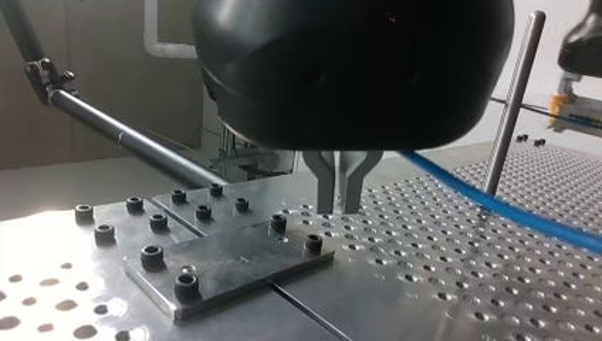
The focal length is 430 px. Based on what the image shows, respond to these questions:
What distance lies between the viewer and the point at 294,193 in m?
0.334

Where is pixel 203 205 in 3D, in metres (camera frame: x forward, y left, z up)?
(0.274, 0.065, -0.013)

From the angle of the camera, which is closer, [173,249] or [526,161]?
[173,249]

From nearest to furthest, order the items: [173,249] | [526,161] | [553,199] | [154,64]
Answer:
[173,249], [553,199], [526,161], [154,64]

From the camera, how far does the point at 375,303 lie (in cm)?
20.7

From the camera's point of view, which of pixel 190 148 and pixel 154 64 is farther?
pixel 190 148

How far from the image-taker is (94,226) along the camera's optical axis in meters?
0.240

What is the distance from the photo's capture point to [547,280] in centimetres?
25.6

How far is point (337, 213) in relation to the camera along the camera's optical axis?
30.7 cm

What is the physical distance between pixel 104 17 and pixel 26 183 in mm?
890

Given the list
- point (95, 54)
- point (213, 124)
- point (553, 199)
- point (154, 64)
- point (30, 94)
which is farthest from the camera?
point (213, 124)

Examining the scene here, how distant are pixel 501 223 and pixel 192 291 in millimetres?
254

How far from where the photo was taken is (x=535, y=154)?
0.648 metres

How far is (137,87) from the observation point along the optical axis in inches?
94.17

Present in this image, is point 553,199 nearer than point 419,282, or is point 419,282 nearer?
point 419,282

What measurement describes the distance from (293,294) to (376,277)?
51 millimetres

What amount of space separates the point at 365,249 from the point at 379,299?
52 mm

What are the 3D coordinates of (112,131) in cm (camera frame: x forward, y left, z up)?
(54.4, 24.3, 6.6)

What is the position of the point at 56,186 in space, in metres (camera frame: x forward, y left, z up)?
(1.967, 1.134, -0.013)

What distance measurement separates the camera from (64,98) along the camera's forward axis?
2.171 feet

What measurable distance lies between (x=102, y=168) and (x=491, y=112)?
1.903 metres

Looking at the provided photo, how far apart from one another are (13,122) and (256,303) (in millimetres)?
2289

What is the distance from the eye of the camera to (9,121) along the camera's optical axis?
200.2 centimetres
